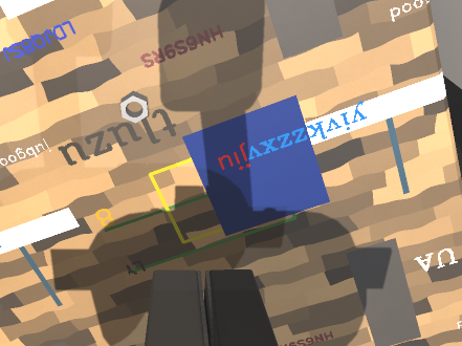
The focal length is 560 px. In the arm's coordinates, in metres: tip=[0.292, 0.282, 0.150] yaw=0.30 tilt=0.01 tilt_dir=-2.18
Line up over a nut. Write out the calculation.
Nut: pixel (132, 114)
Going straight down, the gripper lands at: (185, 122)
Error right in the picture: about -0.020 m
Error up in the picture: about 0.004 m
Picture right, in the arm's axes = (cos(yaw), sin(yaw)) = (cos(0.30), sin(0.30)) = (0.955, 0.296)
Picture up, in the arm's axes = (-sin(yaw), cos(yaw)) = (-0.296, 0.955)
Move = error right * picture right + error up * picture up = -0.020 * (0.955, 0.296) + 0.004 * (-0.296, 0.955) = (-0.020, -0.002) m
Target = tip + move = (0.292, 0.282) + (-0.020, -0.002) = (0.272, 0.280) m
Distance to move = sqrt((-0.020)^2 + (-0.002)^2) = 0.02010 m
Already lined up (within 0.02 m)? 0.02010 >= 0.02, so no
